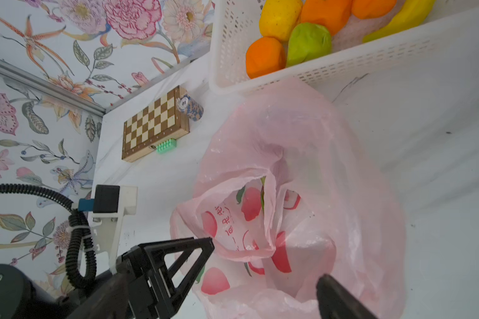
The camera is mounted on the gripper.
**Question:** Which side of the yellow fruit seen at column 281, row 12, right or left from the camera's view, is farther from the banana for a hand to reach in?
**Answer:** Left.

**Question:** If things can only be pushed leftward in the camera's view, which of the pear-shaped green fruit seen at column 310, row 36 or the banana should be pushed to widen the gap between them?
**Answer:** The pear-shaped green fruit.

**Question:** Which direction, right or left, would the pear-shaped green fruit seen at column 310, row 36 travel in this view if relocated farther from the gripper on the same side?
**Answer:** Right.

